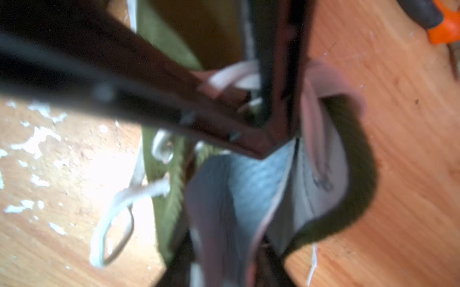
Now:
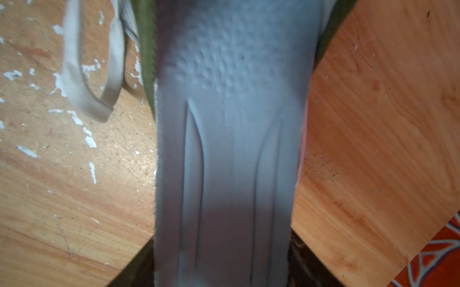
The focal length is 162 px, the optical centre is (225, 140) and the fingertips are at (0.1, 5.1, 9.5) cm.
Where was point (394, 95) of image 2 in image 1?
[400, 171]
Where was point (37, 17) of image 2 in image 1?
[89, 120]
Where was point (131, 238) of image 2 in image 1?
out of view
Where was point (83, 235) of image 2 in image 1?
out of view
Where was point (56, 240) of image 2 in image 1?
out of view
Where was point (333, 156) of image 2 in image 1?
[346, 233]
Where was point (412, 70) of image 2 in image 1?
[413, 148]
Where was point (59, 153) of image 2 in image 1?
[84, 230]
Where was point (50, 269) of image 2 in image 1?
out of view
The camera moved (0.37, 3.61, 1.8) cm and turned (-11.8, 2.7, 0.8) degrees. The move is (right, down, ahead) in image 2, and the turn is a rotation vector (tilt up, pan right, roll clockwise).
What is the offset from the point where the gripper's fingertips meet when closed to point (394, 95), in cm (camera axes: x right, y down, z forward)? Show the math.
In image 1: (400, 171)
Lens distortion: small, but non-square pixels can throw off triangulation
Depth by eye ≈ 17.2 cm
Right of the camera ≈ 18.1 cm
Down from the camera ≈ -4.5 cm
Offset = (right, down, depth) − fingertips = (18.1, -4.5, 17.2) − (0.1, 5.1, 9.5) = (18.0, -9.6, 7.7) cm
Between the fingers? no
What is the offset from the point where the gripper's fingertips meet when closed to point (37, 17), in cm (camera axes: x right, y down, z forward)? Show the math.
In image 1: (89, 120)
Lens distortion: small
With the camera's turn undone = (89, 120) rotated by (11.8, -2.7, -0.8) degrees = (68, 85)
Shift in y = 85 − 17 = 68 px
Pixels from centre = 85 − 140 = -55 px
Depth = (focal length × move down − pixels from centre × move ahead) / shift = (162 × 3.61 − (-55) × 1.8) / 68 = (584.82 − (-99)) / 68 = 683.82 / 68 = 10.1 cm
Right of the camera ≈ -11.8 cm
Down from the camera ≈ -7.2 cm
Offset = (right, down, depth) − fingertips = (-11.8, -7.2, 10.1) − (0.1, 5.1, 9.5) = (-11.9, -12.3, 0.6) cm
Between the fingers? no
